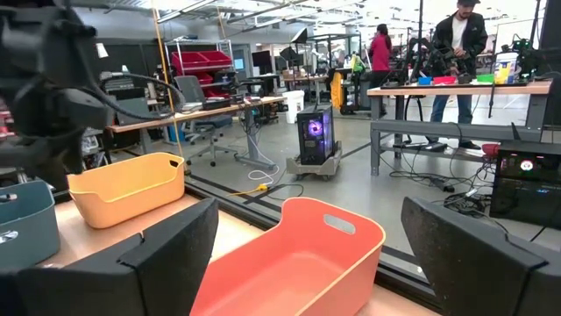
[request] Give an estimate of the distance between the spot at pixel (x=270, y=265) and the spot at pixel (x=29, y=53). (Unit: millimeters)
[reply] Roughly 346 mm
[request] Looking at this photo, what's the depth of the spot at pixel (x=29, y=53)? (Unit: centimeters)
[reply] Roughly 28.2 cm
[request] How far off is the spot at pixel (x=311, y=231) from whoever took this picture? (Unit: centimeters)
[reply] Roughly 36.9 cm
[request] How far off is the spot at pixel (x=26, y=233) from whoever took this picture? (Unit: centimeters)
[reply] Roughly 41.1 cm
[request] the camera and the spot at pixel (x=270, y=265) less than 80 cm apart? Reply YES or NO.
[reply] YES
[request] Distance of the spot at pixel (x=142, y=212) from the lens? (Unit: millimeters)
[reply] Roughly 536 mm
